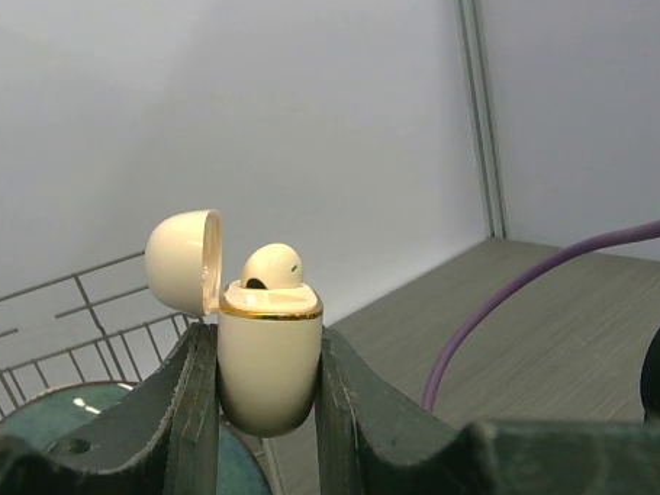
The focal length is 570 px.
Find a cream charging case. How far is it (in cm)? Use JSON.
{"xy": [269, 327], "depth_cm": 11.1}
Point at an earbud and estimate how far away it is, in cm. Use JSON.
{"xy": [274, 266], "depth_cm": 11.9}
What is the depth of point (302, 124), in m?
0.843
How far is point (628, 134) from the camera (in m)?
0.811
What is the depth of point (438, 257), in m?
1.034
